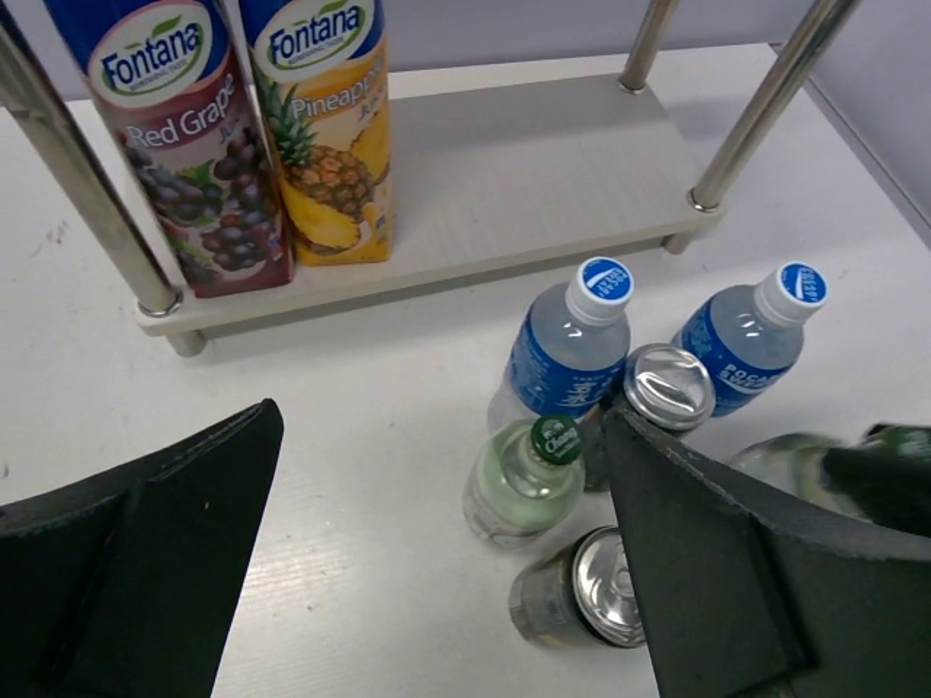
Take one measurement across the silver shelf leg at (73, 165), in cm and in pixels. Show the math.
Real size ≈ 2.2 cm
Edge pixels: (55, 177), (93, 153)
Size in pixels = sqrt((93 - 55)^2 + (177 - 153)^2) = 45 px
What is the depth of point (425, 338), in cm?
49.2
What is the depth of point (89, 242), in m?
0.501
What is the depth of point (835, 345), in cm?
53.5
